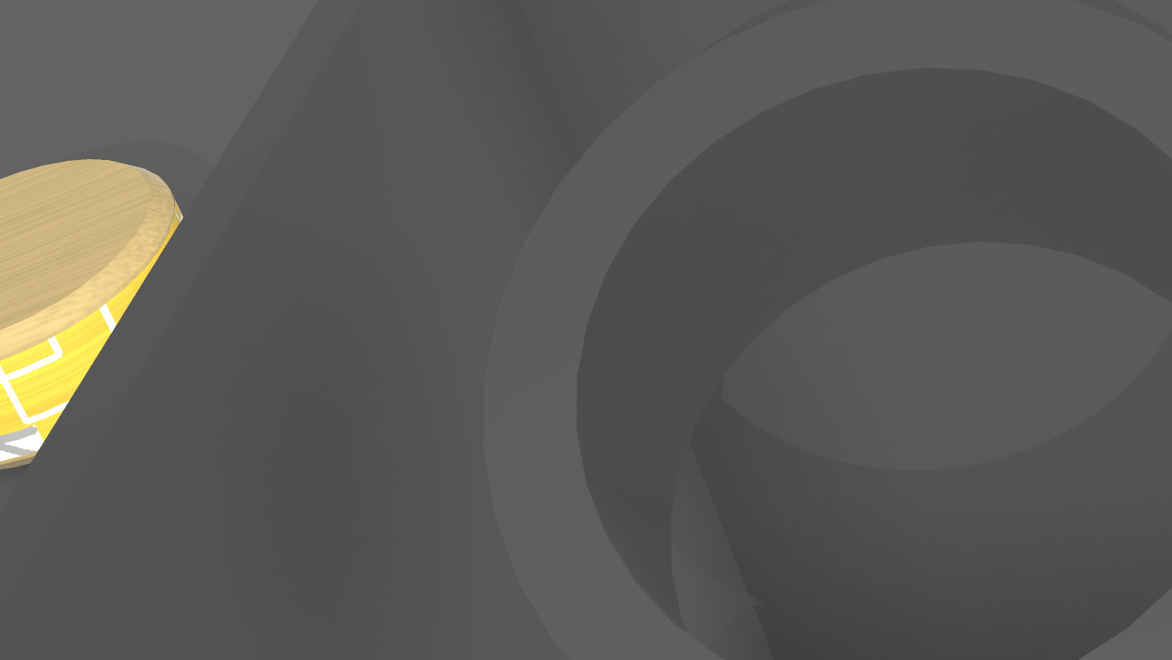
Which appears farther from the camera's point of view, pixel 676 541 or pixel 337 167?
pixel 676 541

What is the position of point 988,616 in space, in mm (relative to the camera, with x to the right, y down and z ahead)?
(69, 49, 499)

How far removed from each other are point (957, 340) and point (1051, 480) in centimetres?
3.1

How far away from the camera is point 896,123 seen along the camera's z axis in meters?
0.35

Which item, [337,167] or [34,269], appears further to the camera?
[34,269]

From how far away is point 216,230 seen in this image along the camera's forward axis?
14.01 inches

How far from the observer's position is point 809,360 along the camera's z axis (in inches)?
18.72

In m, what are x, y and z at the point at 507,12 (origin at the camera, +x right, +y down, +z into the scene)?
(-0.012, -0.048, 0.443)

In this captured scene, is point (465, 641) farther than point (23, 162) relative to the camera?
No

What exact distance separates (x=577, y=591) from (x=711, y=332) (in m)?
0.06

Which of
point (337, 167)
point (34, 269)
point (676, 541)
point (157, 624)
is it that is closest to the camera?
point (157, 624)

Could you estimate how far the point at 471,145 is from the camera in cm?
42.5

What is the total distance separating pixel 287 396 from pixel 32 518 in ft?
0.18

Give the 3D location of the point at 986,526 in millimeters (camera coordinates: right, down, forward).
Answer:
(67, 33, 487)

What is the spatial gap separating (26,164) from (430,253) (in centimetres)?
42.2

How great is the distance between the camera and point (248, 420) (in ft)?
1.17

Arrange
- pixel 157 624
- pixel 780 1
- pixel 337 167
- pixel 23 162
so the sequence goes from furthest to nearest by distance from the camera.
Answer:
1. pixel 23 162
2. pixel 780 1
3. pixel 337 167
4. pixel 157 624

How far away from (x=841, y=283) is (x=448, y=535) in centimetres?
9.3

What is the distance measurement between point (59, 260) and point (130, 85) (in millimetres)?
165

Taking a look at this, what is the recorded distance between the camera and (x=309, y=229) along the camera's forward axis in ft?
1.23

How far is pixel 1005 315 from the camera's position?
1.511 ft

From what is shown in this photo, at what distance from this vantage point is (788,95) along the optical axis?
1.118 ft

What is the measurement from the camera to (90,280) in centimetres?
65.9
